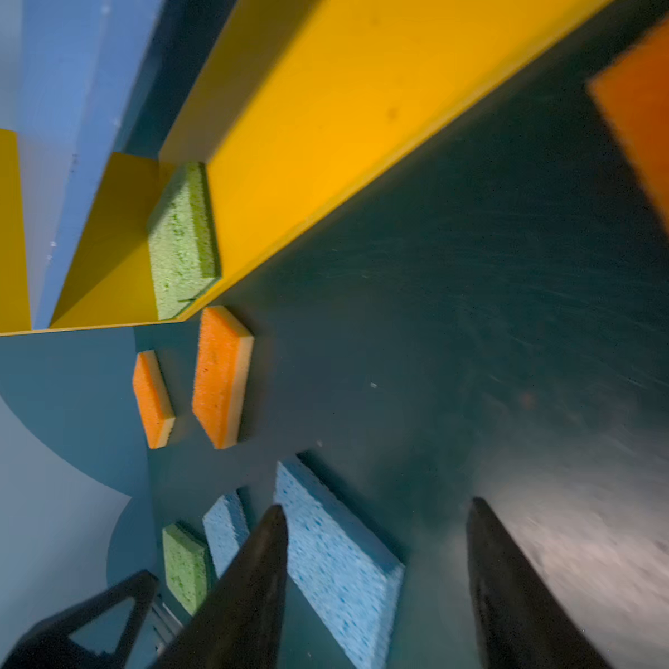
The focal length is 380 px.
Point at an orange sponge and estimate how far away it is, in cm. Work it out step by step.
Position in the image: (227, 342)
Edge pixels: (214, 447), (229, 312)
Size in the image = √((229 - 214)² + (447 - 312)²) = 136 px
Real size ≈ 12.8 cm
Depth = focal length · real size / size in the image = 380 · 12.8 / 136 = 35.8 cm
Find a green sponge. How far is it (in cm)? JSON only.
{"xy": [182, 245], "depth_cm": 37.1}
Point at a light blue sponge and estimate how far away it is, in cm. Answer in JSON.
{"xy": [345, 570], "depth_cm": 24.8}
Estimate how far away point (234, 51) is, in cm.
32.1
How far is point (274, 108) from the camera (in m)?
0.282
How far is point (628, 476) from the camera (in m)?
0.145
